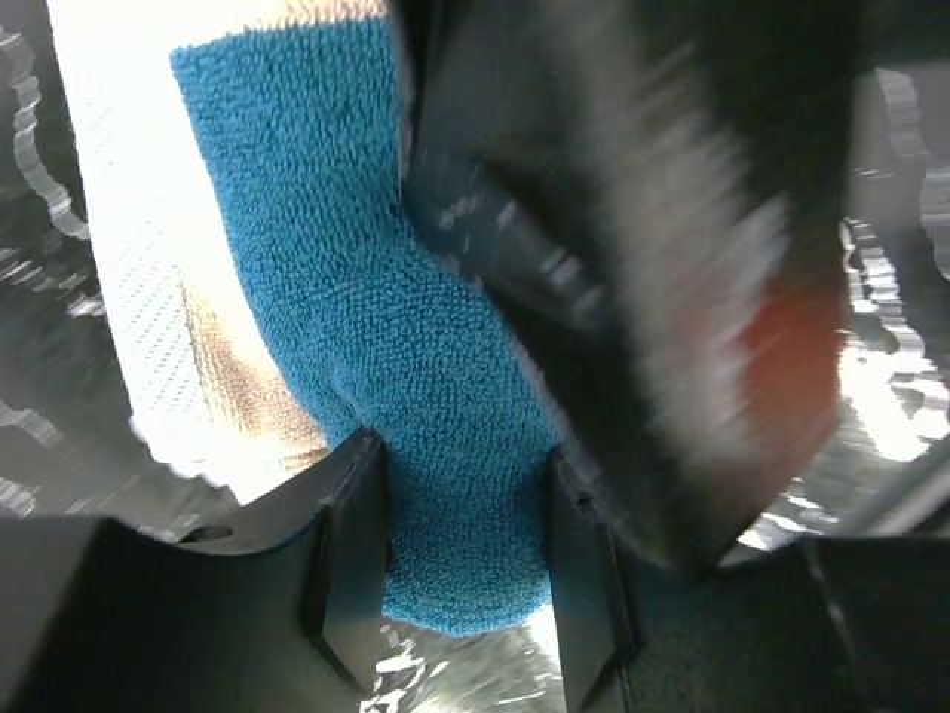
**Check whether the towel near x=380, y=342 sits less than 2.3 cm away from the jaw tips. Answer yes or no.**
no

